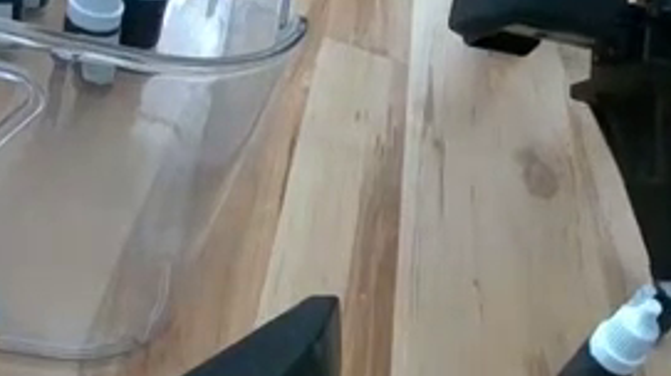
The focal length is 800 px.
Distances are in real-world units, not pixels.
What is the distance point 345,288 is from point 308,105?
0.103 m

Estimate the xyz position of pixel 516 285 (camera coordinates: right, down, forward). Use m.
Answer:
(0.069, 0.037, 0.297)

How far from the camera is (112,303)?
0.759ft

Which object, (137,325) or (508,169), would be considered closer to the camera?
(137,325)

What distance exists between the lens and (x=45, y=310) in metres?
0.224

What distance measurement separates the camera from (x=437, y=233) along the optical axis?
1.004ft

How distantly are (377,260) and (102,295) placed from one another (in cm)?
9.7

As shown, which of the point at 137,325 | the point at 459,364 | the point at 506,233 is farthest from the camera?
the point at 506,233

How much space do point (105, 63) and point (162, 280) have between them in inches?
3.93

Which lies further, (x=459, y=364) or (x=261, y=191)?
(x=261, y=191)

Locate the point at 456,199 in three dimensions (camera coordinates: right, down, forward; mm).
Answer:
(51, 5, 327)

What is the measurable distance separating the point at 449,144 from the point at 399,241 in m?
0.076

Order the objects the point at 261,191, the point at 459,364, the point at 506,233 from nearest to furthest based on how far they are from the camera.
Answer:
the point at 459,364 < the point at 261,191 < the point at 506,233

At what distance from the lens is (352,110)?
353mm

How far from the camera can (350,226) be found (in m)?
0.294

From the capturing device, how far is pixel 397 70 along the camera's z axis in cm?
39.2

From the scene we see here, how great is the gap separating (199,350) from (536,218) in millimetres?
160

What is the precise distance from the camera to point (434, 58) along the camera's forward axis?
41.2 centimetres

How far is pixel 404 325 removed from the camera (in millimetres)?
266

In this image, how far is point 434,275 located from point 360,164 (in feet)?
0.201

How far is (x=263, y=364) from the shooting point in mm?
85

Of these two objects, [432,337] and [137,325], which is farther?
[432,337]

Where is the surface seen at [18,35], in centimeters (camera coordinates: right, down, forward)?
(-5.4, -2.6, 14.9)
